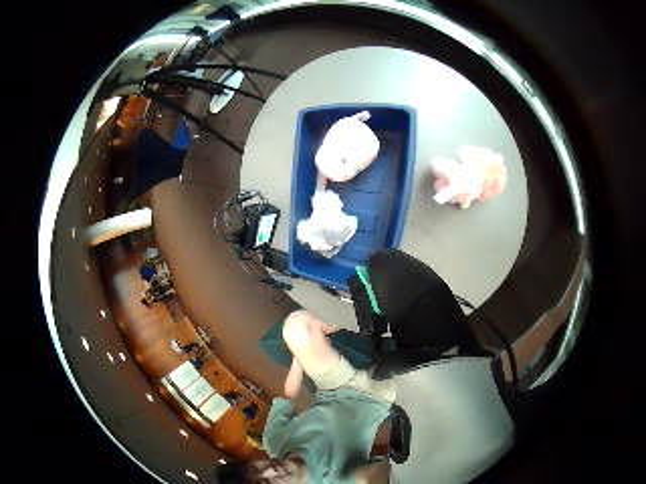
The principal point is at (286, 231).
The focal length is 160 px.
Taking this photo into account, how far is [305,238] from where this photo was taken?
1.206ft

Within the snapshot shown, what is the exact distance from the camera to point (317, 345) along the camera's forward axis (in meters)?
0.471

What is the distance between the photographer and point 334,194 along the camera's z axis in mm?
376

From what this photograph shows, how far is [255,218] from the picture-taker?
1.435 ft

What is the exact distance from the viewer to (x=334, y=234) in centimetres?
34.3

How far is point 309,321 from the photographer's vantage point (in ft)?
1.698

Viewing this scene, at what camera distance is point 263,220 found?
1.464ft

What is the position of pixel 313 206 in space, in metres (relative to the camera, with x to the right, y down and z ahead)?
(0.067, -0.062, 0.383)

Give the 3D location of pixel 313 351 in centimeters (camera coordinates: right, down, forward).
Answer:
(9.6, 43.0, 46.4)

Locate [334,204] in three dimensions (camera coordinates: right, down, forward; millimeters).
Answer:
(113, -65, 364)

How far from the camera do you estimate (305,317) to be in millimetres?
531

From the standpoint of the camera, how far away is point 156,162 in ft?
2.289
